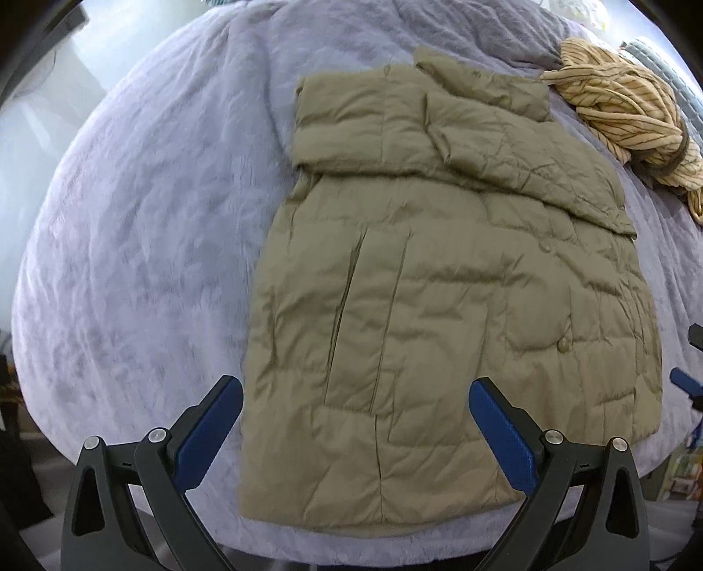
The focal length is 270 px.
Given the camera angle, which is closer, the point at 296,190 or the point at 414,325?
the point at 414,325

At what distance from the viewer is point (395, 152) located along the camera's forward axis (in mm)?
243

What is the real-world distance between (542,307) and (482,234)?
87mm

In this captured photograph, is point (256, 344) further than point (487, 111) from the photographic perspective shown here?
No

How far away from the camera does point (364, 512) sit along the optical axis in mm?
158

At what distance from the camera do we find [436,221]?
0.741ft

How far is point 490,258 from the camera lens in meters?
0.21

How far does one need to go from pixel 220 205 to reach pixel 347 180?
139 mm

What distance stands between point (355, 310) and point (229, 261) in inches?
5.35

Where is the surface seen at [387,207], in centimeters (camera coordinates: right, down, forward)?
(3.0, -8.1, 22.9)

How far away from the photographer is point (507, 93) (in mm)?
275

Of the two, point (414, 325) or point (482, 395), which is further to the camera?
point (414, 325)

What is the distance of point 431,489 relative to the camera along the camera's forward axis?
0.16 meters

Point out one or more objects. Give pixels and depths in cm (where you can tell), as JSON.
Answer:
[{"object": "tan striped garment", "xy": [624, 106]}, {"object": "lavender fleece bed cover", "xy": [154, 220], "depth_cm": 25.0}, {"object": "khaki quilted puffer jacket", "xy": [440, 308], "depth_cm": 20.1}]

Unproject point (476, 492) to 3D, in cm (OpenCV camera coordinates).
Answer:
(9.6, 15.1, 15.5)

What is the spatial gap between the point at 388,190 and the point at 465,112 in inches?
6.88

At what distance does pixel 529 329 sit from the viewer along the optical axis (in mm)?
194

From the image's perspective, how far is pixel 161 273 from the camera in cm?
23.6
